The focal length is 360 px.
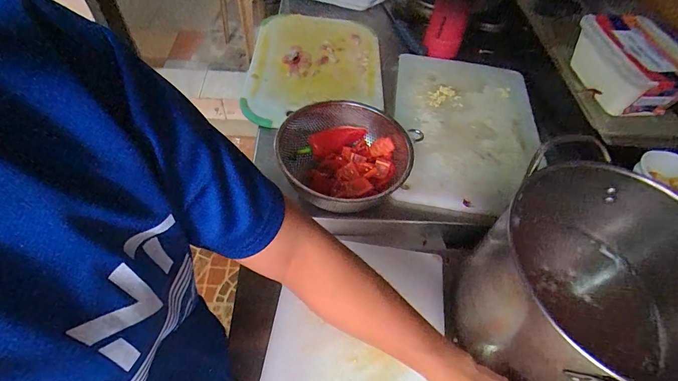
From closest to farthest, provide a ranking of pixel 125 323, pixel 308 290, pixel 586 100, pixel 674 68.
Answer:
1. pixel 125 323
2. pixel 308 290
3. pixel 674 68
4. pixel 586 100

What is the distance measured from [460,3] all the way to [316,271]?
675mm

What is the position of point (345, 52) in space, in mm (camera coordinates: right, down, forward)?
(12, -273, 708)

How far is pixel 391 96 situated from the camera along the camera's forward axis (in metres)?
0.665

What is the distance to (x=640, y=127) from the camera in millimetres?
534

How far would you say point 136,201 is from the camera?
0.665 feet

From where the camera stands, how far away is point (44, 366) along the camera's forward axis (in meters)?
0.161

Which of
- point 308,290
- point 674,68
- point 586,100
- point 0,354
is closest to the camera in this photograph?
point 0,354

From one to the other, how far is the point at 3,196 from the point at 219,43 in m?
2.184

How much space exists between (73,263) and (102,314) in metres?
0.032

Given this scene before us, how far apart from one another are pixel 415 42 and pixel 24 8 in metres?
0.687

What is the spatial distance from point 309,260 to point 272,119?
0.327 meters

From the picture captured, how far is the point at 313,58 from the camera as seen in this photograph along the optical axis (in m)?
0.683

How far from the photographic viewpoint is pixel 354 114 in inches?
21.72

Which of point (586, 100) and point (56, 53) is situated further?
point (586, 100)

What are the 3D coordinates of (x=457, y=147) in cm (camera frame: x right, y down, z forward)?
(19.4, -7.1, 58.9)

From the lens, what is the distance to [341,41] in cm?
72.8

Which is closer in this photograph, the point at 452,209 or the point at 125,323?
the point at 125,323

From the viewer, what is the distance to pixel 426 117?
62.4 cm

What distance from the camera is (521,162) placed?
23.16 inches

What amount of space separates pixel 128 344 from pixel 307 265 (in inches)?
6.18

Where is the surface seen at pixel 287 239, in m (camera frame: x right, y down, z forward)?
(-0.047, 0.044, 0.322)
